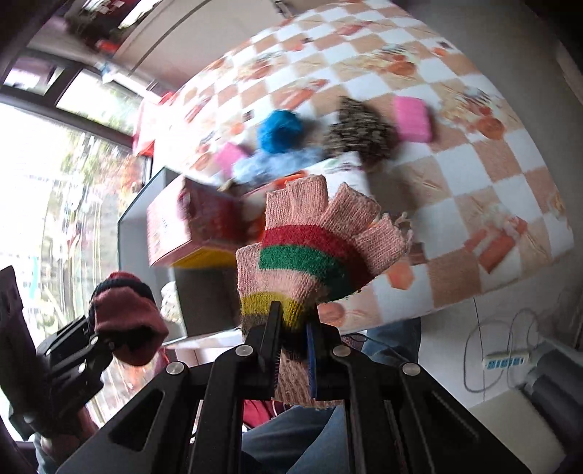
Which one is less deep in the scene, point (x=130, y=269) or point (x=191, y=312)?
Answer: point (x=191, y=312)
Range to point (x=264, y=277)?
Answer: approx. 5.4 in
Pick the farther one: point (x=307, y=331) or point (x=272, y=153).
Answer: point (x=272, y=153)
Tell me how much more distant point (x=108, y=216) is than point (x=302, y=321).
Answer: approx. 38.4 in
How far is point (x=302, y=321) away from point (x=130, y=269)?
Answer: approx. 17.2 in
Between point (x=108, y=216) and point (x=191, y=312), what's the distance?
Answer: approx. 54.6 in
